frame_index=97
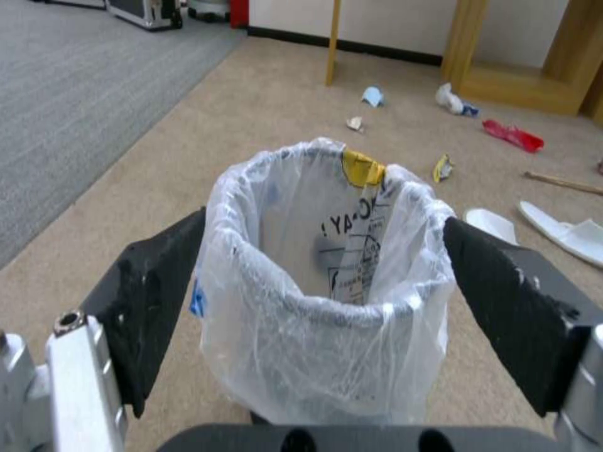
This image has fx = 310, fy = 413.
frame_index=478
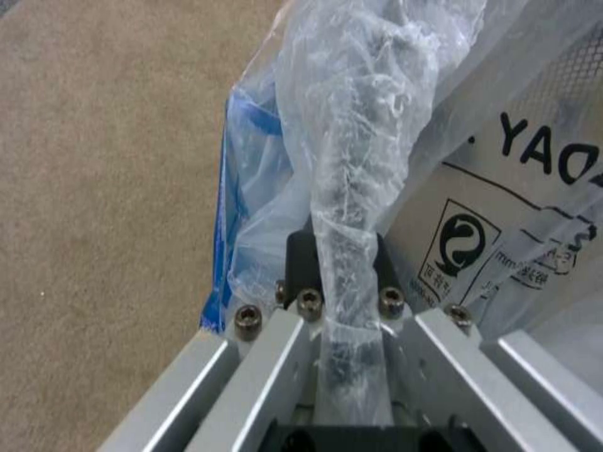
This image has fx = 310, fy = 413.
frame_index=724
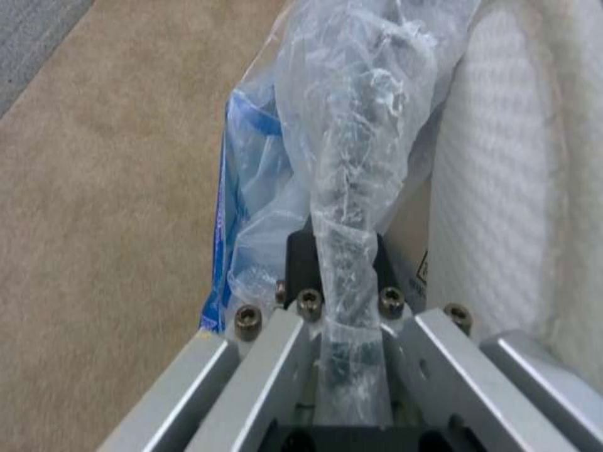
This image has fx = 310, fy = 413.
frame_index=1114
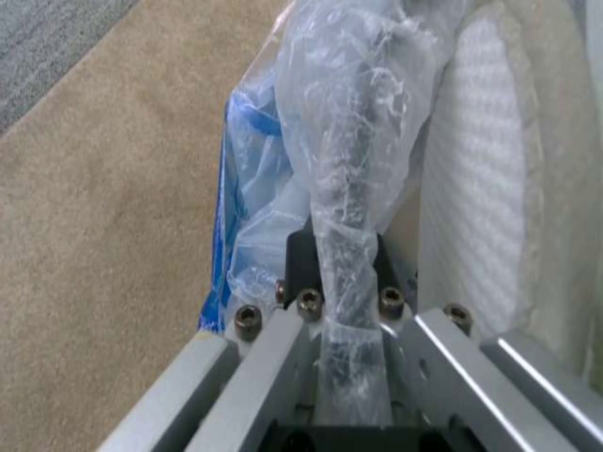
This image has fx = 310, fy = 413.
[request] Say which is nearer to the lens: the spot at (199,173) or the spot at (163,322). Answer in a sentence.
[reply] Comparing how far the spot at (199,173) and the spot at (163,322) are from the camera, the nearer is the spot at (163,322).
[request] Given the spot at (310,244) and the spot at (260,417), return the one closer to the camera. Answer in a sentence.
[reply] Of the spot at (310,244) and the spot at (260,417), the lower depth value goes to the spot at (260,417).
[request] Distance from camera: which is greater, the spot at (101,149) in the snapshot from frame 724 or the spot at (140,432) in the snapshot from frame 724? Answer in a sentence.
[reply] Between the spot at (101,149) in the snapshot from frame 724 and the spot at (140,432) in the snapshot from frame 724, the greater distance from the camera belongs to the spot at (101,149) in the snapshot from frame 724.
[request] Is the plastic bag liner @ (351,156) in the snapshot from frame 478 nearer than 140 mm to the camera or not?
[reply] yes
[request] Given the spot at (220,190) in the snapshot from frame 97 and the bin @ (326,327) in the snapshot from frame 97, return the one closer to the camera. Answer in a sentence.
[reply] Of the spot at (220,190) in the snapshot from frame 97 and the bin @ (326,327) in the snapshot from frame 97, the one in front from the camera's view is the bin @ (326,327) in the snapshot from frame 97.
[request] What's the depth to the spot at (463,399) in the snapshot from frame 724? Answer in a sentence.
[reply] From the lens, the spot at (463,399) in the snapshot from frame 724 is about 69 mm away.
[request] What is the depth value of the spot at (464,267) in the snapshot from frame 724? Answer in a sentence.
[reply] By my estimate, the spot at (464,267) in the snapshot from frame 724 is 141 mm from the camera.
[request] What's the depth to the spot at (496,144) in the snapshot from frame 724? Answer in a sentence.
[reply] Relative to the camera, the spot at (496,144) in the snapshot from frame 724 sits at a depth of 121 mm.
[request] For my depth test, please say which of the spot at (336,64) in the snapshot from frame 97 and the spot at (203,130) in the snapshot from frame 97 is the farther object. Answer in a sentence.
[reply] Of the pair the spot at (336,64) in the snapshot from frame 97 and the spot at (203,130) in the snapshot from frame 97, the one farther out is the spot at (336,64) in the snapshot from frame 97.
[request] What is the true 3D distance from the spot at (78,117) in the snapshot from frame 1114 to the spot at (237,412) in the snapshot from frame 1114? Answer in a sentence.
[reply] The straight-line distance between the spot at (78,117) in the snapshot from frame 1114 and the spot at (237,412) in the snapshot from frame 1114 is 526 mm.
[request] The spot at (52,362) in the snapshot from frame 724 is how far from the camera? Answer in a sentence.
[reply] Seen from the camera, the spot at (52,362) in the snapshot from frame 724 lies at a depth of 357 mm.
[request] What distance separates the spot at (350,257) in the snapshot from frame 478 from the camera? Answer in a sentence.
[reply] The photo places the spot at (350,257) in the snapshot from frame 478 at a depth of 100 mm.
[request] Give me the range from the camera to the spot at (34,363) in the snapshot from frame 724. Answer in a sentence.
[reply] The camera depth at the spot at (34,363) in the snapshot from frame 724 is 354 mm.
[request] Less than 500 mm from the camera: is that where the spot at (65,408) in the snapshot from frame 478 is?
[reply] yes
